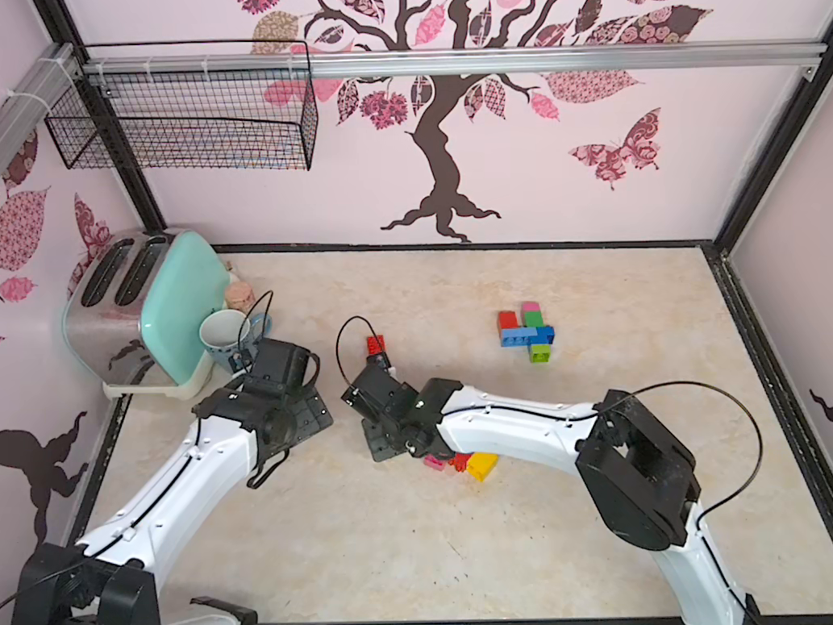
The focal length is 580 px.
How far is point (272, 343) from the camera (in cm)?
68.4
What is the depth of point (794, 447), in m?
0.964
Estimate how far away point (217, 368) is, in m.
1.029
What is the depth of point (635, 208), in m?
1.225
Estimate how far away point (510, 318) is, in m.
1.093
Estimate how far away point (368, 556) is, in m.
0.844
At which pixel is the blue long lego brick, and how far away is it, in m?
(527, 335), 1.056 m
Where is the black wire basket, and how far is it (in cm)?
(251, 106), 96.0 cm
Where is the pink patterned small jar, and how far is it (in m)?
(239, 296), 1.011 m
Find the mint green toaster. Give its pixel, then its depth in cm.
(135, 308), 89.7 cm
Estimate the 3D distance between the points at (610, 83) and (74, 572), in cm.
100.6
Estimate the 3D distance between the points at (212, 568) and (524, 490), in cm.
47.1
